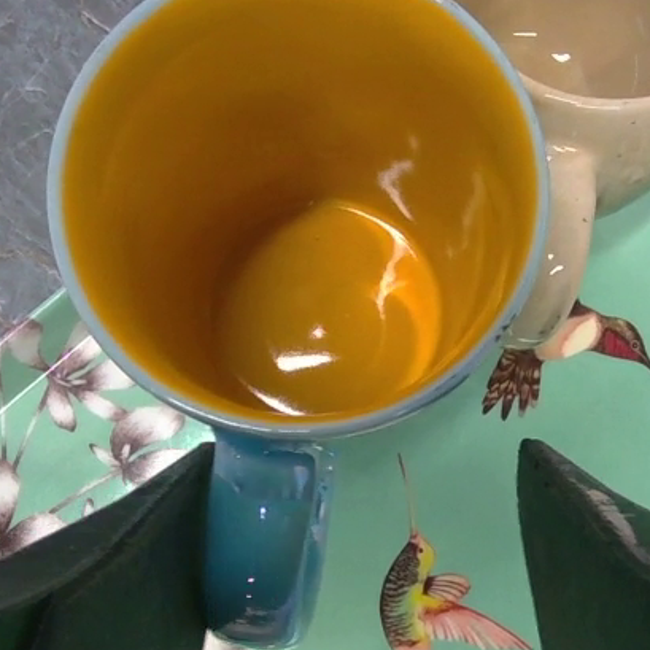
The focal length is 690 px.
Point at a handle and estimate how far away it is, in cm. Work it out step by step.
Pixel: (552, 299)
Edges: (535, 348), (578, 149)
Size in pixels = √((578 − 535)² + (348 − 149)²) = 204 px
Real size ≈ 4.7 cm
Depth = focal length × real size / size in pixels = 690 × 4.7 / 204 = 15.9 cm
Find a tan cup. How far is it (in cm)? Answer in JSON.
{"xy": [631, 58], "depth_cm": 20.8}
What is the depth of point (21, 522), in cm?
21.6
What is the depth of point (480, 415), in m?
0.227
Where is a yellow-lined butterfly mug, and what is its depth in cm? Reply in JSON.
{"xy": [309, 253], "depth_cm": 15.4}
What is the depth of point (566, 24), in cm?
22.6
